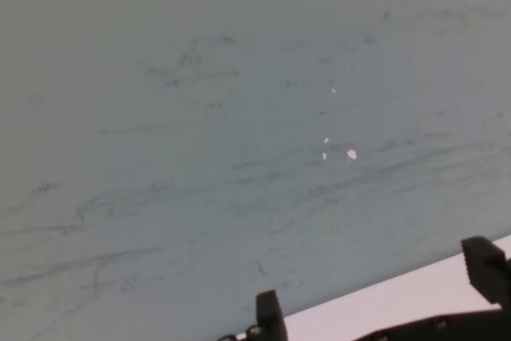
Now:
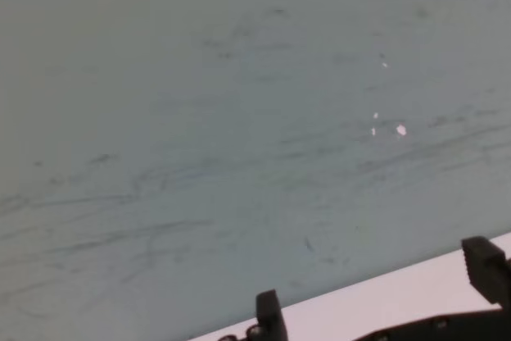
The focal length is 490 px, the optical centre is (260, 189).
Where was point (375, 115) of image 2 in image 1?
[325, 140]
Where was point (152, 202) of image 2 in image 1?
[98, 231]
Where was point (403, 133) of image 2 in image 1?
[353, 157]
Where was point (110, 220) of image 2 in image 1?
[52, 251]
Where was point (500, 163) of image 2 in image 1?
[451, 185]
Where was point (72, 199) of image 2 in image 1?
[12, 231]
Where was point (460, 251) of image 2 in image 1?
[413, 272]
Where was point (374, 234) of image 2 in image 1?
[328, 257]
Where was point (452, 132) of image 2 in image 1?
[402, 155]
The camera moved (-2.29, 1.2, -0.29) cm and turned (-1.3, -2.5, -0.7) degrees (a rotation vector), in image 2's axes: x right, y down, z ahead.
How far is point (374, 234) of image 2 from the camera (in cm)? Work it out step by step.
Match in image 1: (328, 257)
Lens distortion: small
Without the rotation = (328, 257) rotated by (1.3, 2.5, 0.7) degrees = (349, 247)
Shift in x = 349 - 374 = -25 px
Pixels from centre = 349 - 260 = 89 px
Depth = (focal length × move right - pixels from centre × move ahead) / shift = (490 × (-2.29) - 89 × (-0.29)) / (-25) = (-1122.1 - (-25.81)) / (-25) = -1096.29 / (-25) = 43.9 cm
